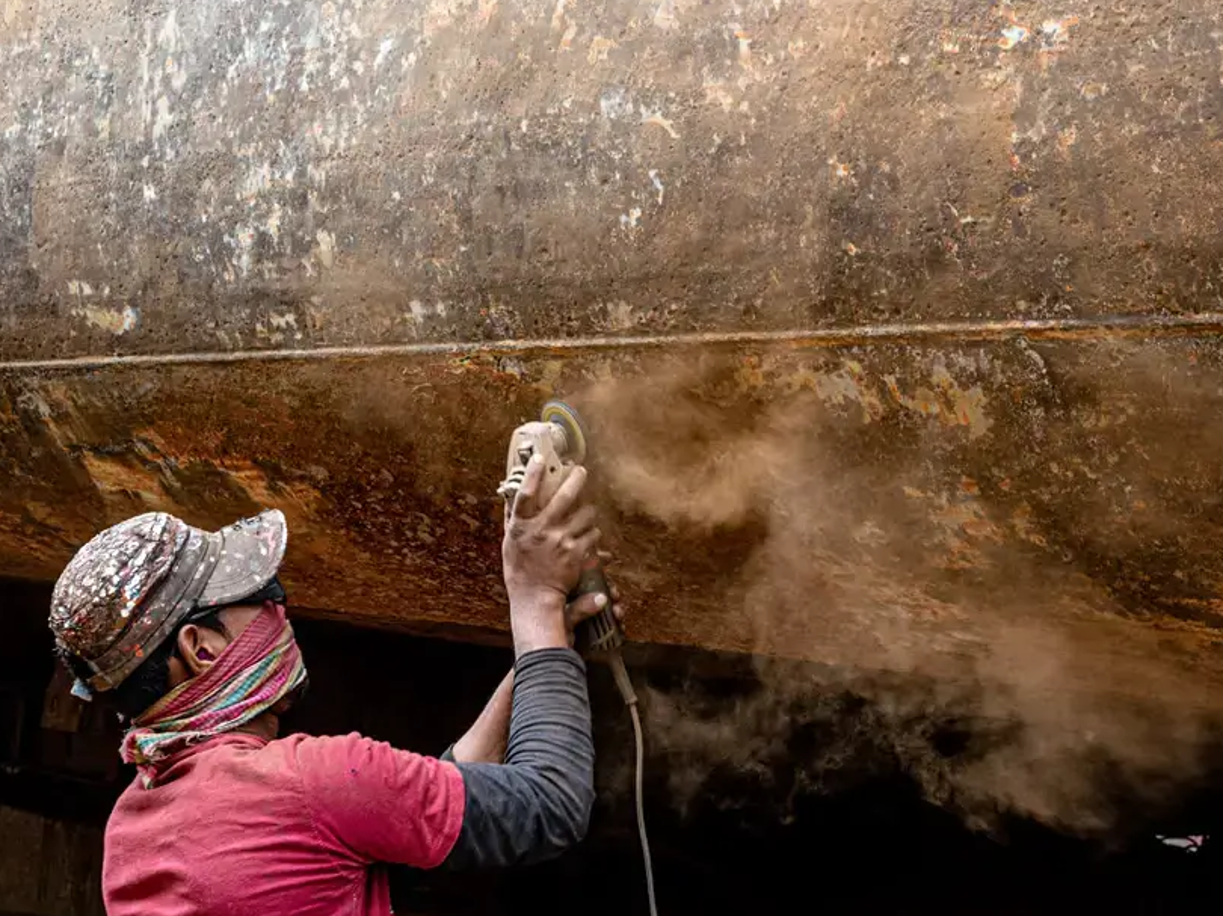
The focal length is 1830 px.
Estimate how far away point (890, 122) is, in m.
1.75
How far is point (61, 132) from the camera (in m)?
2.23
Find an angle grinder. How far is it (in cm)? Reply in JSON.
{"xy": [557, 470], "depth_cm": 189.5}
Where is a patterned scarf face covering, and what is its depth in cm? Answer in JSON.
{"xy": [219, 694], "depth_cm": 184.3}
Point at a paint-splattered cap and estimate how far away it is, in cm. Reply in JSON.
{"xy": [154, 589], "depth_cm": 181.7}
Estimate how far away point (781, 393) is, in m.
1.86
